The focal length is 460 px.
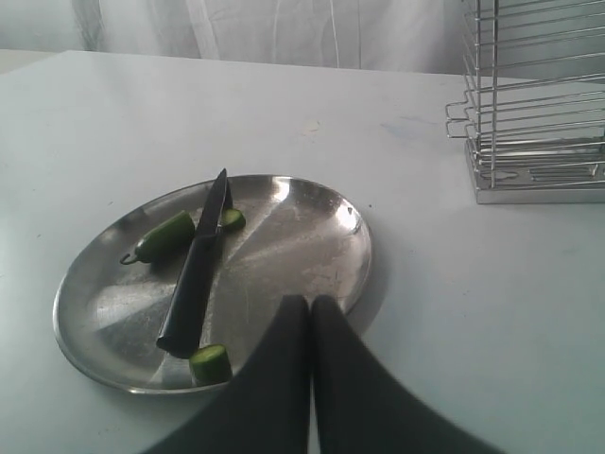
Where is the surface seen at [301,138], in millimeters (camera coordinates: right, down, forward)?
(0, -87, 582)

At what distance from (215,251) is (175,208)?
3.53 inches

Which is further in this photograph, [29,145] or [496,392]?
[29,145]

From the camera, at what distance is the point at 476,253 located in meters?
0.365

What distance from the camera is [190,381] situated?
29.3 cm

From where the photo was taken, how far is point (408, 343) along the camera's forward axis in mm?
303

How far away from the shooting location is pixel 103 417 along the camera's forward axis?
288mm

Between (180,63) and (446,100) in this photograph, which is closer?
(446,100)

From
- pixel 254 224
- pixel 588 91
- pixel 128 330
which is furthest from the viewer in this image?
pixel 588 91

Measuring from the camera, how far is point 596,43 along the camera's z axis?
0.647m

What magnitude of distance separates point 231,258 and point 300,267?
0.062 meters

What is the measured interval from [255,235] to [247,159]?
0.161m

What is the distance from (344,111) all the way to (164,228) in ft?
1.066

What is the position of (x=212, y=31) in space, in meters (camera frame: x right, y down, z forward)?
(-0.194, -0.384, 1.019)

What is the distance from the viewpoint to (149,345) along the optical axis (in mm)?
328

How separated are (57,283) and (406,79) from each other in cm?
53.6

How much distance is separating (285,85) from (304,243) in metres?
0.419

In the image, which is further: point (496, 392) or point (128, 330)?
point (128, 330)

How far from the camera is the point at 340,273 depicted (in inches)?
14.29

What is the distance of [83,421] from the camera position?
28.8 centimetres

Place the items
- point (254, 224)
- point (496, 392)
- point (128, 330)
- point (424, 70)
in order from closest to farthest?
point (496, 392) < point (128, 330) < point (254, 224) < point (424, 70)

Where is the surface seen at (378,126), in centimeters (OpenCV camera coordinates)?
(9.6, -10.2, 58.1)

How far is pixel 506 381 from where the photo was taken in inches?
10.72
